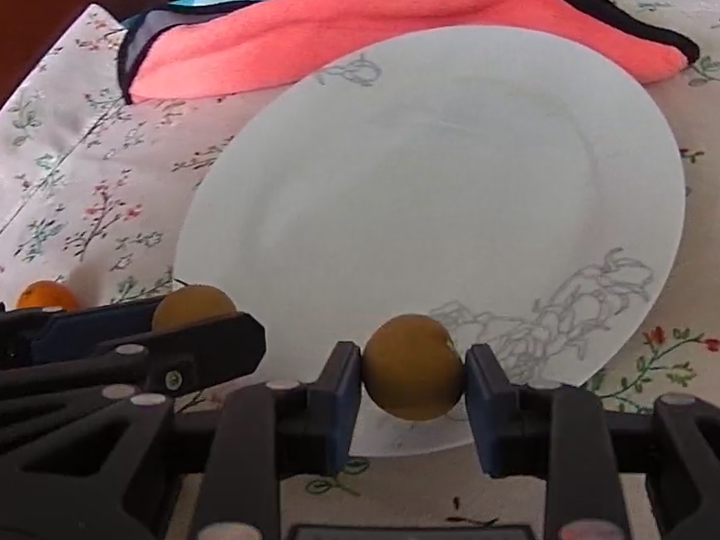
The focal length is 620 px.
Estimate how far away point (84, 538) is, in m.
0.05
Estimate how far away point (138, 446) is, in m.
0.07
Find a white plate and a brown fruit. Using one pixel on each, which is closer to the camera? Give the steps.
White plate: pixel (493, 181), depth: about 23.9 cm
Brown fruit: pixel (410, 360), depth: about 13.5 cm
Depths: 13.5 < 23.9
Closer: brown fruit
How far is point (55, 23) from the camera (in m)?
0.40
